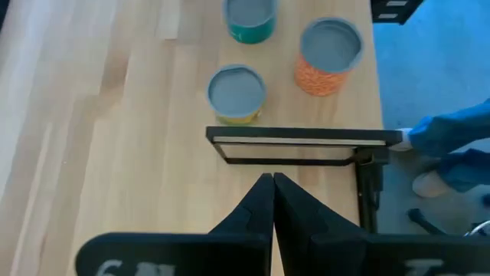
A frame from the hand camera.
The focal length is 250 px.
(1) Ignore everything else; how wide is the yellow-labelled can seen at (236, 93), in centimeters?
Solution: 6.4 centimeters
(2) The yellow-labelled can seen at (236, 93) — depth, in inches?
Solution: 10.9 inches
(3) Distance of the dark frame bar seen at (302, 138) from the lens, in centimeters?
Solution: 25.8 centimeters
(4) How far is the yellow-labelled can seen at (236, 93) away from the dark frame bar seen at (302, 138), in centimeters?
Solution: 8.6 centimeters
